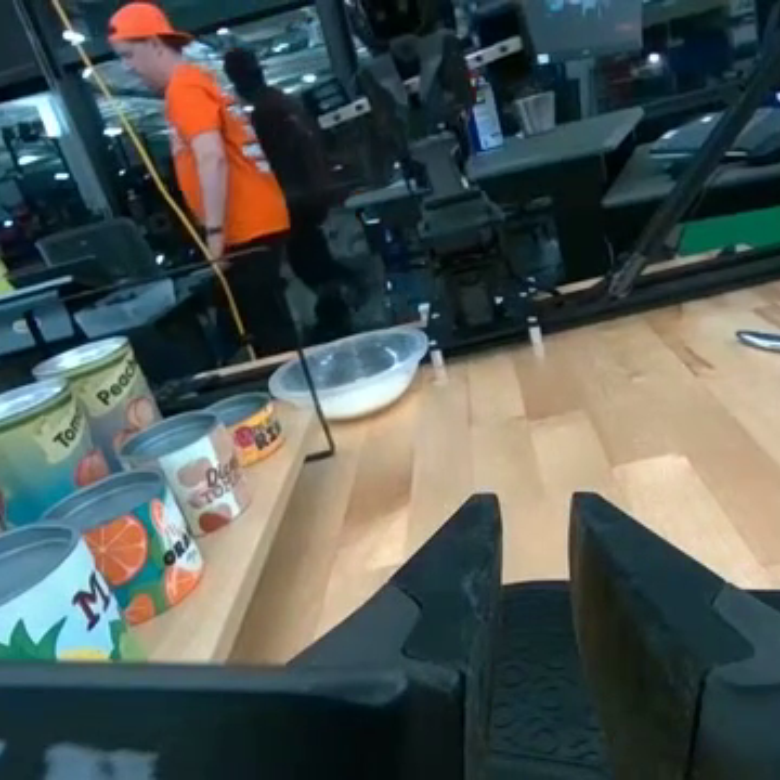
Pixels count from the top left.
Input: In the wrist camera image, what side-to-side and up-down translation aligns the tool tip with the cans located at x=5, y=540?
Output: Left by 19.5 cm, down by 9.4 cm.
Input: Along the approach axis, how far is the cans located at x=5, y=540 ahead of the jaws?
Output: 14.5 cm.
